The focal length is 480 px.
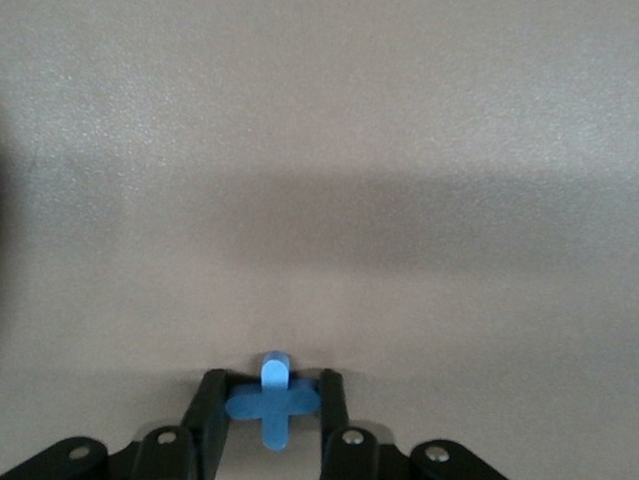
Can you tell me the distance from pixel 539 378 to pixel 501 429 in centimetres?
2.2

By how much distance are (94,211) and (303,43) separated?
3.20 inches

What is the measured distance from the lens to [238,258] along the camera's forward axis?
151 millimetres

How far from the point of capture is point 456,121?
150 mm

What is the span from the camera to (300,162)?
0.485 feet

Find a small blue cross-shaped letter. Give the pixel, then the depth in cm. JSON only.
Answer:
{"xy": [274, 399], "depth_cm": 15.1}

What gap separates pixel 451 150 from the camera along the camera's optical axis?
0.495 ft

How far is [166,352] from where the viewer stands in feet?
0.502

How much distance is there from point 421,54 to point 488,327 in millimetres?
89

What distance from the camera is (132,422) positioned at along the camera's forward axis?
0.156m

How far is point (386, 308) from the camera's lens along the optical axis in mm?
156

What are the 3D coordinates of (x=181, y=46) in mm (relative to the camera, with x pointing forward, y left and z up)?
(141, 41, 57)

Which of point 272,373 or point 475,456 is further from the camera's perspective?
point 272,373

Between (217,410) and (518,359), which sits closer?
(217,410)

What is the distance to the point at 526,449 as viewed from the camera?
6.59 inches

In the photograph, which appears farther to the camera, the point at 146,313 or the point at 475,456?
the point at 146,313

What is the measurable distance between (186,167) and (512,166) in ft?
0.332

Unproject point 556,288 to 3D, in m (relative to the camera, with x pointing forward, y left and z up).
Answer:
(0.160, -0.077, -0.016)
